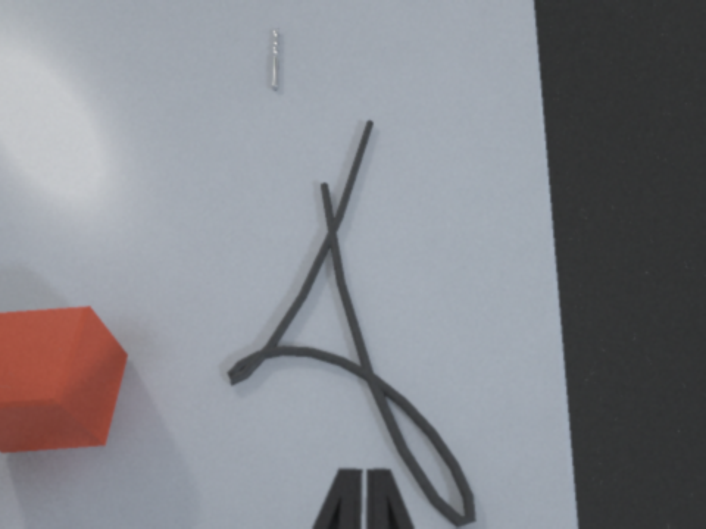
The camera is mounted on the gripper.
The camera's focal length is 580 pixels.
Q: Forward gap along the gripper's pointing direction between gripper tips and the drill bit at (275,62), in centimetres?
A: 23.5 cm
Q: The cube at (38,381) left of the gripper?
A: Yes
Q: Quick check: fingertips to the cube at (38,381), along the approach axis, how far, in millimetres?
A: 45 mm
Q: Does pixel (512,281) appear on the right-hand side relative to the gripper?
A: Yes
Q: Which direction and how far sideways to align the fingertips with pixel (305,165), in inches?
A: 1.1 in to the left
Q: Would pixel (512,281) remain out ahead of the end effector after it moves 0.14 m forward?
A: No
